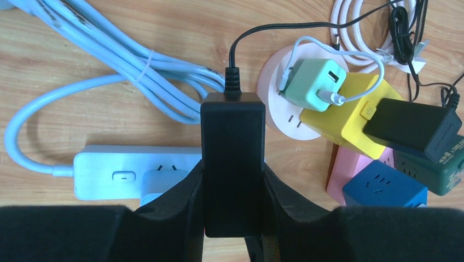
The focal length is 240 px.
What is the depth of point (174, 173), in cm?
21.5
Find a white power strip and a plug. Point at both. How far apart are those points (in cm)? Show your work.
White power strip: pixel (121, 172), depth ≈ 20.3 cm
Plug: pixel (381, 186), depth ≈ 25.7 cm
Difference in the image plane ≈ 25.9 cm
Depth difference = 25.7 - 20.3 = 5.4 cm
Distance = √(difference in the image plane² + depth difference²) = √(25.9² + 5.4²) = 26.5 cm
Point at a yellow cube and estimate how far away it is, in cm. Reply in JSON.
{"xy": [338, 123], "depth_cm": 19.8}
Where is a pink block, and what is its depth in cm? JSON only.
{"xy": [352, 162], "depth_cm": 27.8}
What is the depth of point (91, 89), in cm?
20.4
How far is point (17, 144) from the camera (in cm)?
17.9
